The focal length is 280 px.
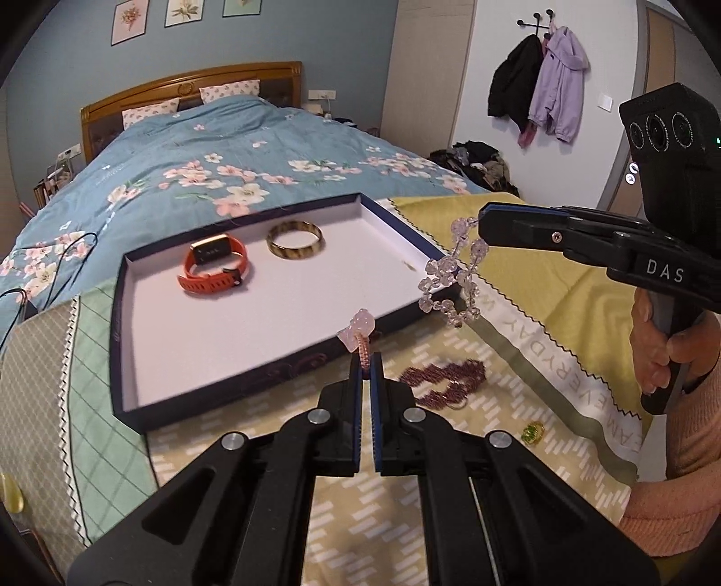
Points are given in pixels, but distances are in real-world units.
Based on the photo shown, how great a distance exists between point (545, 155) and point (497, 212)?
1696mm

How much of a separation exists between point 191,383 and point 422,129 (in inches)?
94.57

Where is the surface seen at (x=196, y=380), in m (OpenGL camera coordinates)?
(-0.119, -0.064, -0.165)

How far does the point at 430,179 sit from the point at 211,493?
0.87 meters

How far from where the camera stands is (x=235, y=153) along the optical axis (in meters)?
0.81

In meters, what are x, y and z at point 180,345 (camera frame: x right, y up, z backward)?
(-0.144, -0.044, -0.182)

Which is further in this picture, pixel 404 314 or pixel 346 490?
pixel 404 314

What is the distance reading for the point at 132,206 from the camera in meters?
0.42

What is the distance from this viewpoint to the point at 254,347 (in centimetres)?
19.4

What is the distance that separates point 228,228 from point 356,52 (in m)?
2.52

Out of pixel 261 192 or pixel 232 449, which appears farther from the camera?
pixel 261 192

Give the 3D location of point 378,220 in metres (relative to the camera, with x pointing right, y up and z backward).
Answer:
(0.018, 0.085, -0.332)

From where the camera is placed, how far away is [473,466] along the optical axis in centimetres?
6.2

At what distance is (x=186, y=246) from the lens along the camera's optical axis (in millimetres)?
250

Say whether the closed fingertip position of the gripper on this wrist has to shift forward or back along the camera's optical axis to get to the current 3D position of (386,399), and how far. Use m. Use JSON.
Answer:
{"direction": "back", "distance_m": 0.043}

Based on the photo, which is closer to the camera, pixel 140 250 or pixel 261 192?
pixel 140 250

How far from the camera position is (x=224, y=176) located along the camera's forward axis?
1.932 feet

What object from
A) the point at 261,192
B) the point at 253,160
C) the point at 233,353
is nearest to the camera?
the point at 233,353

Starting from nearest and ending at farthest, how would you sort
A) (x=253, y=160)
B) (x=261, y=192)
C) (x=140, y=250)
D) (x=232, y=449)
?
(x=232, y=449) < (x=140, y=250) < (x=261, y=192) < (x=253, y=160)

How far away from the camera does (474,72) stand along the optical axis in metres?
1.38

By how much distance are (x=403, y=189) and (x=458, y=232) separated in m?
0.58

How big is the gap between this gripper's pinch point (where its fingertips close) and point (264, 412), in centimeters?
8.3

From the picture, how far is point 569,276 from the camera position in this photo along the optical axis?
320 mm

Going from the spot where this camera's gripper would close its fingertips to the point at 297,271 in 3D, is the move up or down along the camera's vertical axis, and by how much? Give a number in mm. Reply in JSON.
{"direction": "up", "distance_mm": 53}

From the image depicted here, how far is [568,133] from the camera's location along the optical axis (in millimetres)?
1003

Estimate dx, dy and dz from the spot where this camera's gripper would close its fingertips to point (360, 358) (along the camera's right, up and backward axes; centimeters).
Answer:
(-0.1, 0.6, 1.4)

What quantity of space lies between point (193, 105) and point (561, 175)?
2.43 m
